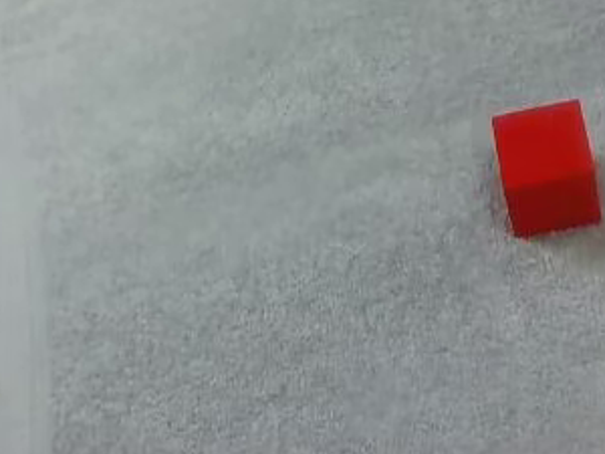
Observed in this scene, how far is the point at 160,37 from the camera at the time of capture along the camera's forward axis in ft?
2.199

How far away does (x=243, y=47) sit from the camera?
0.648 metres

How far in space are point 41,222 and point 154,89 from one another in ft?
0.299

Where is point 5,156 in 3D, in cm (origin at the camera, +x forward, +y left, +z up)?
(65.0, 15.0, 3.6)

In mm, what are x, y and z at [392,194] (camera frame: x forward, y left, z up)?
(563, -41, 15)

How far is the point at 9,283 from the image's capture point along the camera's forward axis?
597 mm

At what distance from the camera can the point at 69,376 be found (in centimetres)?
55.5

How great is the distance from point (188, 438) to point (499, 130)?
0.183m

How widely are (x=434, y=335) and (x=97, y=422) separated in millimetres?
148

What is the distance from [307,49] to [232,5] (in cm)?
6.1

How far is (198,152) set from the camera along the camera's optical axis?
0.613m

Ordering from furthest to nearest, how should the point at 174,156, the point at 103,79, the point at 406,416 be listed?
the point at 103,79 > the point at 174,156 > the point at 406,416

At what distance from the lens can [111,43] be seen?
2.225 feet

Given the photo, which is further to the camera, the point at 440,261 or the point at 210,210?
the point at 210,210

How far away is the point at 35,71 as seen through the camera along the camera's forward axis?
26.91 inches

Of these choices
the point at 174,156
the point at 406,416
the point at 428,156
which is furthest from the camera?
the point at 174,156

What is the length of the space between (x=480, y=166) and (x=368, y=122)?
0.066m

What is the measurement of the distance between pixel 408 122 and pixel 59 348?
0.191 meters

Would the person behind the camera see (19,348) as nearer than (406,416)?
No

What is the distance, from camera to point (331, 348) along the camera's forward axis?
52.4cm

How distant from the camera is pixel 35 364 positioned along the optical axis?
0.564 m

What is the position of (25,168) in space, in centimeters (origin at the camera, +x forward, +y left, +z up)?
(64.0, 13.9, 2.9)

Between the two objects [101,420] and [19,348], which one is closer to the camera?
[101,420]
